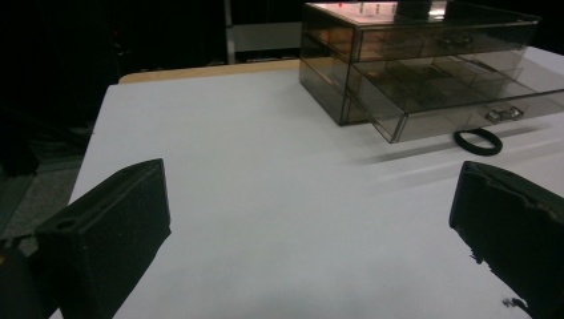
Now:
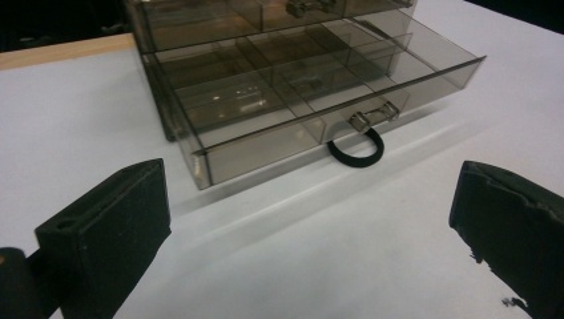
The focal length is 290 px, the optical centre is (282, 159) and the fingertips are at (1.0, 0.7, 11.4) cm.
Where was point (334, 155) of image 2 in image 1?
[462, 146]
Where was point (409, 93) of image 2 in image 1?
[528, 103]
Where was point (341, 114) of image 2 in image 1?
[481, 110]
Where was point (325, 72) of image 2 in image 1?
[455, 89]
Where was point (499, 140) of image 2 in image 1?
out of view
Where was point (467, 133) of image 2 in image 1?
out of view
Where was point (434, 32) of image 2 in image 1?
[544, 67]
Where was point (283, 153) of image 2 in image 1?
[438, 131]
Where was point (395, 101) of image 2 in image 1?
[519, 107]
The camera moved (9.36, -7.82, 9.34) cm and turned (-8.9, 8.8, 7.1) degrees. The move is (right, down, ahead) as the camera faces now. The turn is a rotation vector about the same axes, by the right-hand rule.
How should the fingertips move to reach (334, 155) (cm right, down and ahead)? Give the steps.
Match in image 1: (462, 146)
Lens distortion: small
With the camera's turn undone = (462, 146) rotated by (8.9, -8.8, -7.1) degrees = (403, 84)
Disparity in y = 84 - 155 = -71 px
Pixels from centre = 84 - 159 = -75 px
Depth = (focal length × move down - pixels from centre × move ahead) / disparity = (290 × (-7.82) - (-75) × 9.34) / (-71) = (-2267.8 - (-700.5)) / (-71) = -1567.3 / (-71) = 22.1 cm
Right of the camera = (x - centre x) × depth / focal length = (334 - 282) × 22.1 / 290 = 4.0 cm
Down from the camera = (y - centre y) × depth / focal length = (155 - 159) × 22.1 / 290 = -0.3 cm
From the fingertips = (right, down, depth) - fingertips = (4.0, -0.3, 22.1) - (1.0, 0.7, 11.4) = (3.0, -1.0, 10.7) cm
Between the fingers? no
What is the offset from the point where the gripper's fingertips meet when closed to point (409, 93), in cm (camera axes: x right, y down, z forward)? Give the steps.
Match in image 1: (528, 103)
Lens distortion: small
With the camera's turn undone = (528, 103) rotated by (8.9, -8.8, -7.1) degrees = (459, 37)
Disparity in y = 37 - 93 = -56 px
Pixels from centre = 37 - 159 = -122 px
Depth = (focal length × move down - pixels from centre × move ahead) / disparity = (290 × (-7.82) - (-122) × 9.34) / (-56) = (-2267.8 - (-1139.48)) / (-56) = -1128.32 / (-56) = 20.1 cm
Right of the camera = (x - centre x) × depth / focal length = (409 - 282) × 20.1 / 290 = 8.8 cm
Down from the camera = (y - centre y) × depth / focal length = (93 - 159) × 20.1 / 290 = -4.6 cm
From the fingertips = (right, down, depth) - fingertips = (8.8, -4.6, 20.1) - (1.0, 0.7, 11.4) = (7.8, -5.3, 8.7) cm
Between the fingers? no
